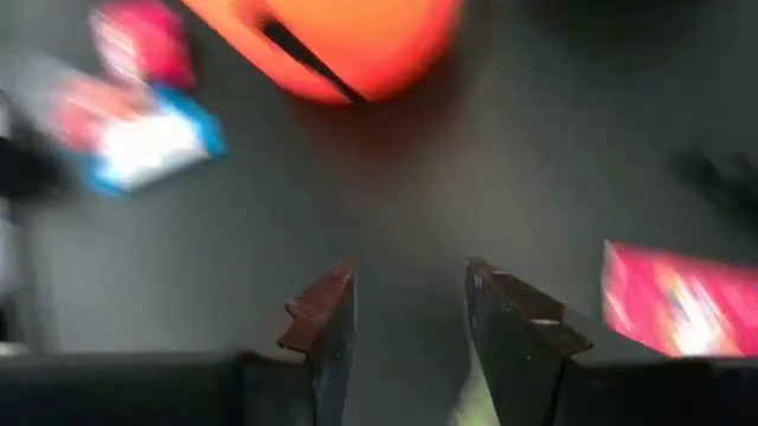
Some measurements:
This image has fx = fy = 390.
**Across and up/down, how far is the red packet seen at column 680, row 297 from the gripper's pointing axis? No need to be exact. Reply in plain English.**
To center the red packet seen at column 680, row 297 on the tool axis, the gripper moves 15 cm right and 6 cm down.

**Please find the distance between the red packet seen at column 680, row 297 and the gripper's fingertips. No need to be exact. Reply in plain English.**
Distance from the claw tips to the red packet seen at column 680, row 297 is estimated at 18 cm.

